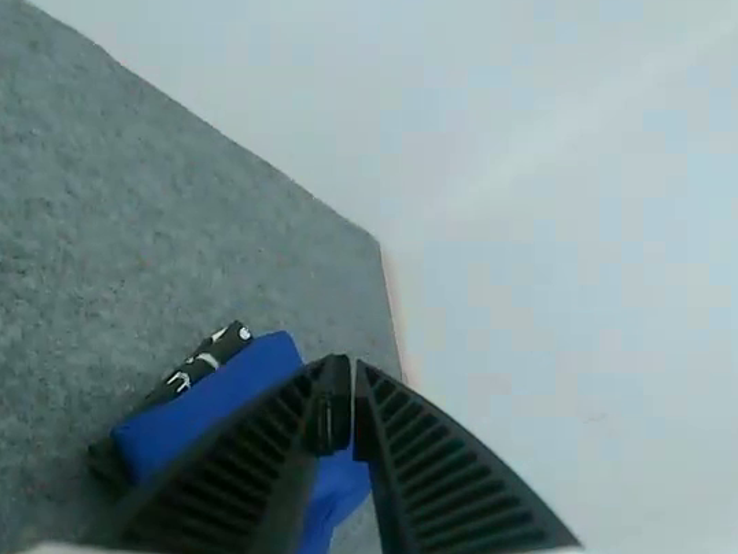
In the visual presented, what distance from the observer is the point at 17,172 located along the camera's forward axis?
1.369 ft

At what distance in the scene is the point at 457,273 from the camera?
72.0 cm

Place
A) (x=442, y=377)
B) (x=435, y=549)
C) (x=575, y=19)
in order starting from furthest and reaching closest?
1. (x=442, y=377)
2. (x=575, y=19)
3. (x=435, y=549)

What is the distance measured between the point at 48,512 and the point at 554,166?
56.2 centimetres

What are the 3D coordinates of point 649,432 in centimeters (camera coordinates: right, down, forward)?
(25.0, 13.9, 54.7)

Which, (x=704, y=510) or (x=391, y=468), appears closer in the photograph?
(x=391, y=468)

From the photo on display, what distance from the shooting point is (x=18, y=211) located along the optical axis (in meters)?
0.404

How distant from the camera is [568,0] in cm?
56.3

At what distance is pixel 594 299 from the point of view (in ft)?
1.991

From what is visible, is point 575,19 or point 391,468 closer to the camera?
point 391,468

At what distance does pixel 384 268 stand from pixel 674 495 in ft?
1.269

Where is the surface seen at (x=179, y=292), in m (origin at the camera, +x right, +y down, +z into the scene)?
(-0.143, 0.012, 0.474)

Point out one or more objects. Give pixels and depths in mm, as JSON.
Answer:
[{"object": "blue shirt", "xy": [195, 416], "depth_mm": 384}]

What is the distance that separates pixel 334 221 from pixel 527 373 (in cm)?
27.2

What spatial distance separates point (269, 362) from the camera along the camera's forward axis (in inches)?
17.90

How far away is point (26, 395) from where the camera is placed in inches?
13.85

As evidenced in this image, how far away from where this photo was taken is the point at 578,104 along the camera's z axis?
65.4 centimetres

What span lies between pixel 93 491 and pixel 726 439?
0.475m
